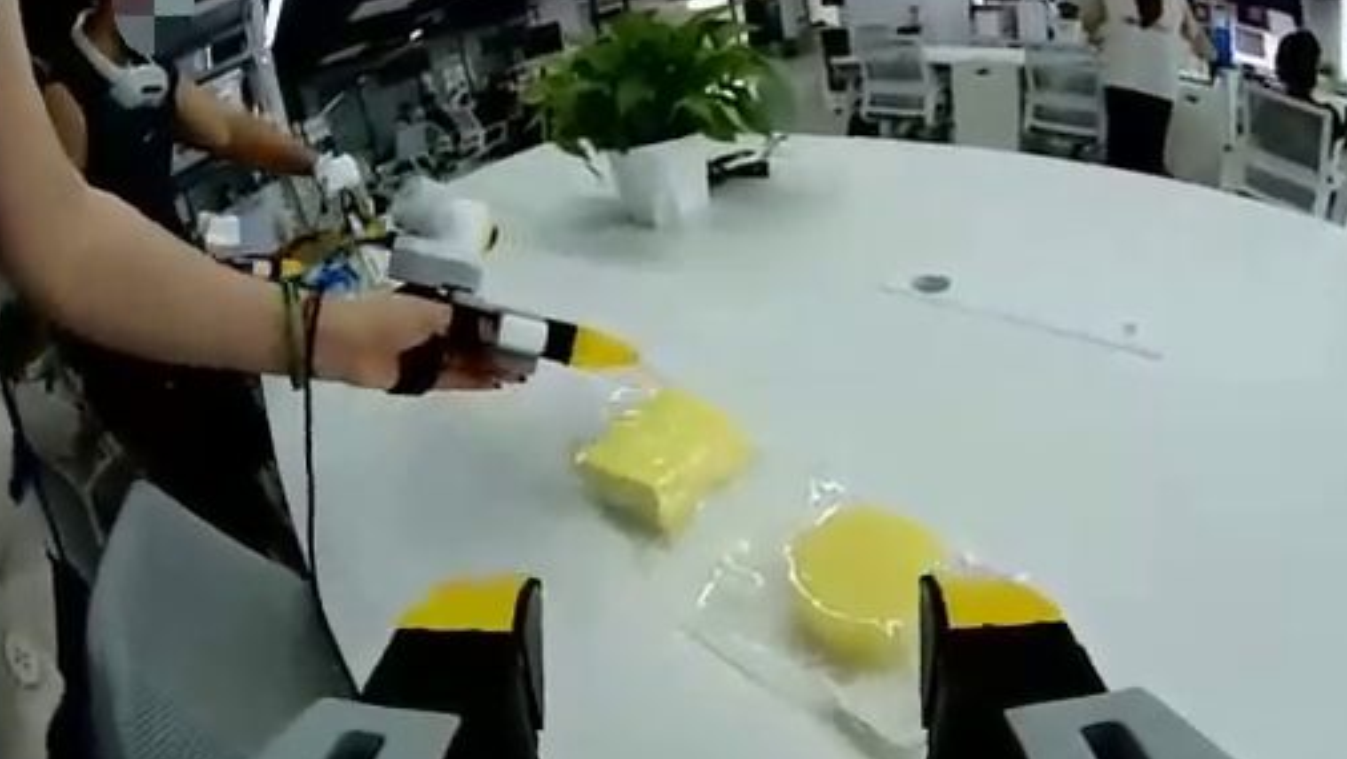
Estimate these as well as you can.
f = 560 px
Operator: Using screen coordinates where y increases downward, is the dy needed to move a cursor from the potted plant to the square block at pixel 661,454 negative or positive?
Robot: positive
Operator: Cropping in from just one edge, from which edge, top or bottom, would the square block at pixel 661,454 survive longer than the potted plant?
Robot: top
